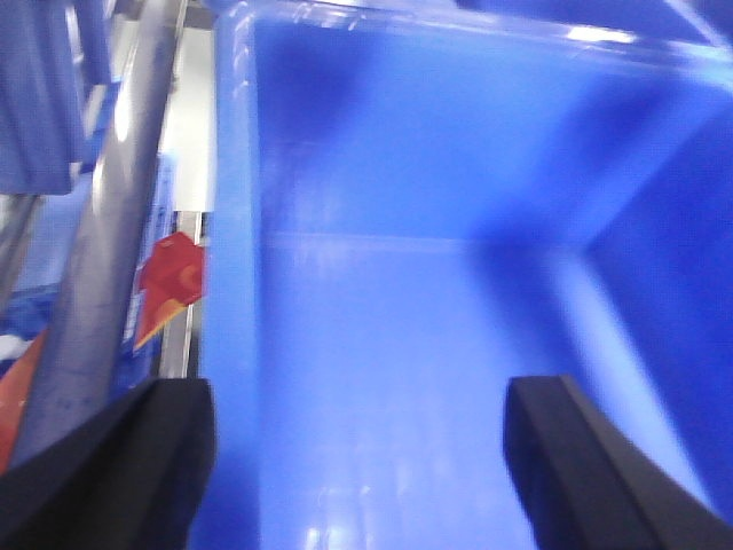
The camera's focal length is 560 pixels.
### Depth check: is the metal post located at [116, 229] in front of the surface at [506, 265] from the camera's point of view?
yes

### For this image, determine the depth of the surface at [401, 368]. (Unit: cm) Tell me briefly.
The depth of the surface at [401, 368] is 37.6 centimeters.

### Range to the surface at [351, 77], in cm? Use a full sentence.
The distance between the lens and the surface at [351, 77] is 32.6 centimeters.

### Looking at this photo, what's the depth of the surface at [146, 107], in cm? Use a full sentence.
The distance from the camera to the surface at [146, 107] is 43.5 centimeters.

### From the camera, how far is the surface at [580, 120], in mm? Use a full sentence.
From where the picture was taken, the surface at [580, 120] is about 372 millimeters away.

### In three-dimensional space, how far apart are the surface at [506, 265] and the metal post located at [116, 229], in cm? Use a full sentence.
The Euclidean distance from the surface at [506, 265] to the metal post located at [116, 229] measures 29.2 centimeters.

